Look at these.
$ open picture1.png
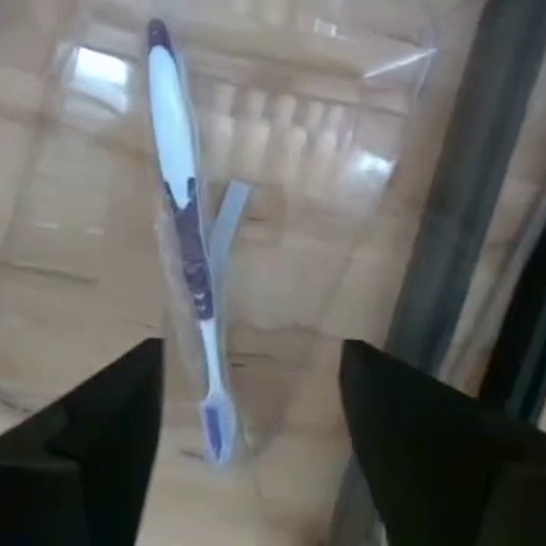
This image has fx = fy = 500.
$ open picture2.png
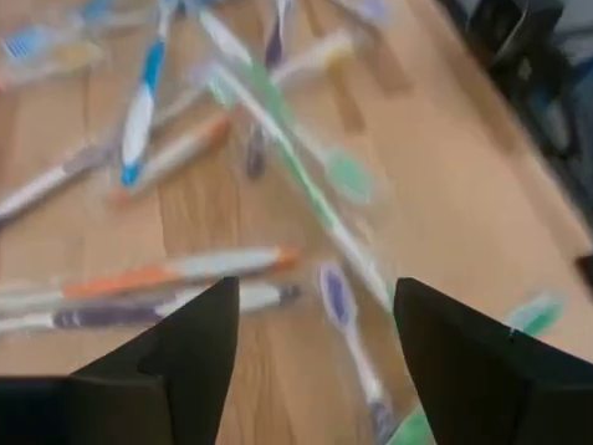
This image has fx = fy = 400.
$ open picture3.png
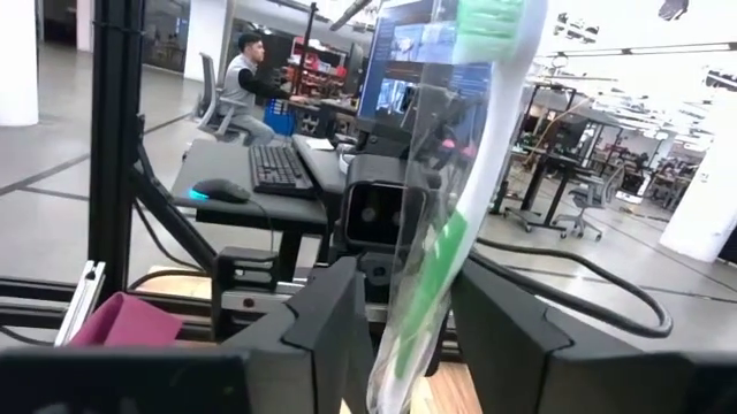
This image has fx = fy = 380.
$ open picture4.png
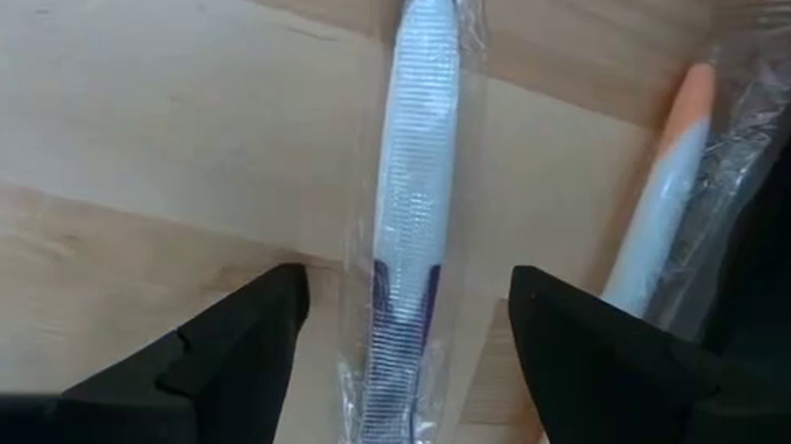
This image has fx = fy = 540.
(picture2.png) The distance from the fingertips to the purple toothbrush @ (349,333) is 4 inches.
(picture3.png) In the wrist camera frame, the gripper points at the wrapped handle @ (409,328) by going down.
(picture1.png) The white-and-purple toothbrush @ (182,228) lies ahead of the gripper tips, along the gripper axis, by 4 inches.
